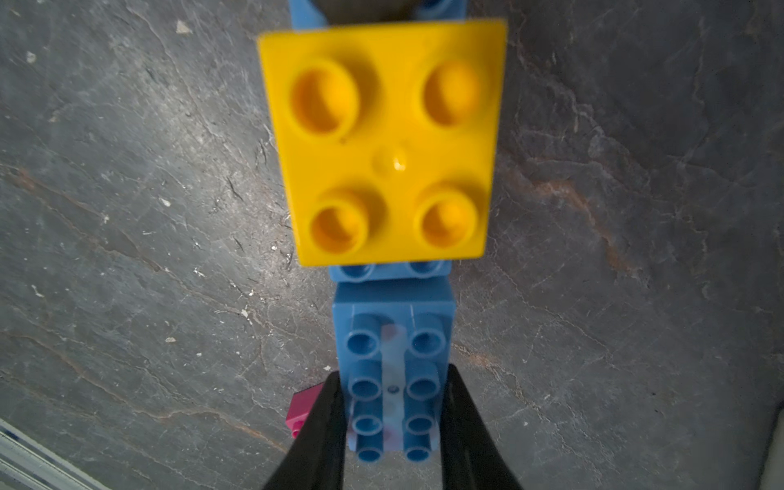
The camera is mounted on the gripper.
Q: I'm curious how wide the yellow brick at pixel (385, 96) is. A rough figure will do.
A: Something like 3cm.
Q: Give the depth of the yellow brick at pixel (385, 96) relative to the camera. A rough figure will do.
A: I'd estimate 4cm.
